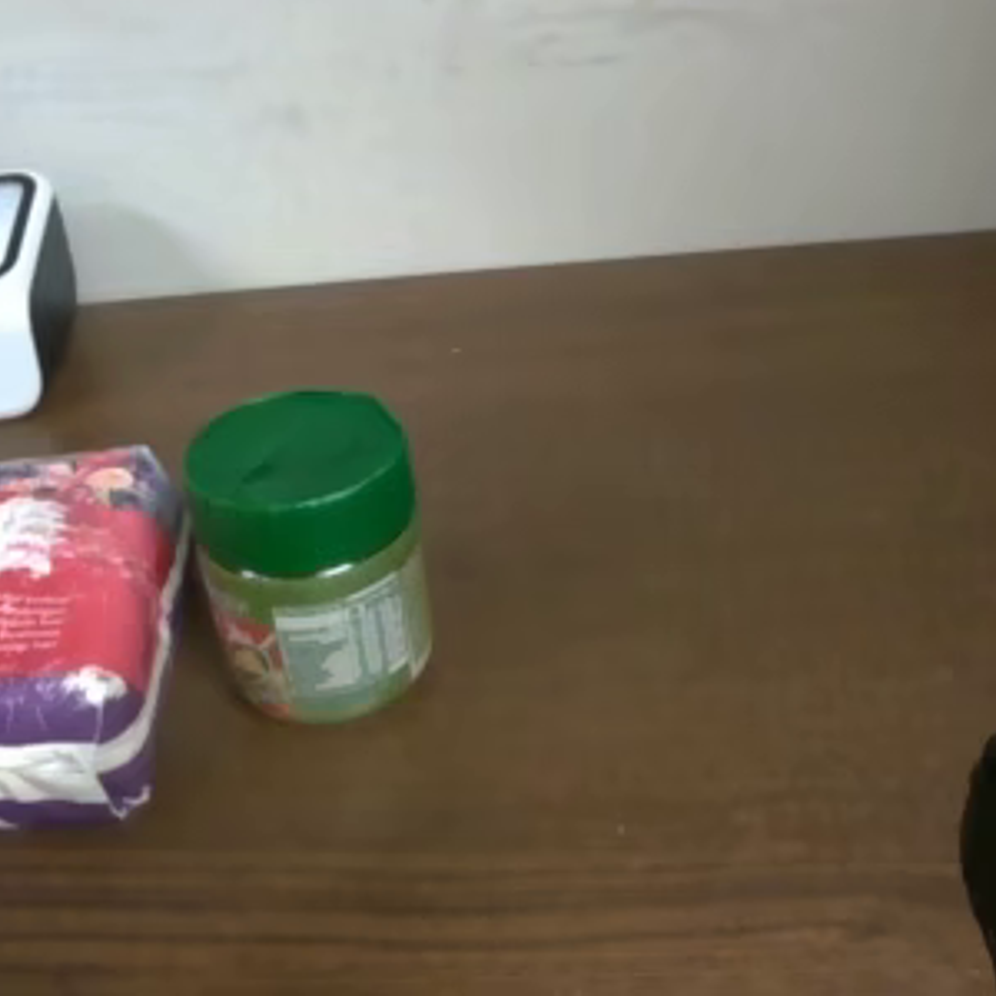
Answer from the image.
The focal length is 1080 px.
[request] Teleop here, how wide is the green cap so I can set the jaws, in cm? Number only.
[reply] 6.1
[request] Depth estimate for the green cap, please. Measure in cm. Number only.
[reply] 30.5
